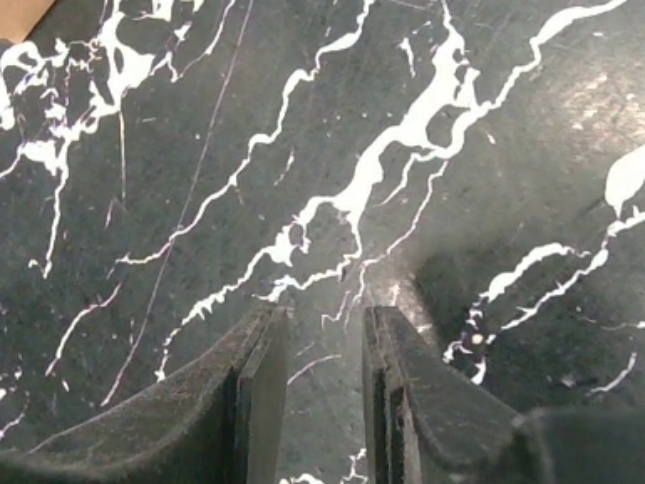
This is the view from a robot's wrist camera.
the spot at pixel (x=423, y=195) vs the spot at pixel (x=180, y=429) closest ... spot at pixel (x=180, y=429)
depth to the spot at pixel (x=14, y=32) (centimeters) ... 25.2
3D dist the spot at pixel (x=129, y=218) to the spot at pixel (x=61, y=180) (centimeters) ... 3.6
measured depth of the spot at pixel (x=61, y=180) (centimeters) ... 25.5
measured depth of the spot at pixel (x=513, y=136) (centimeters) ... 18.2
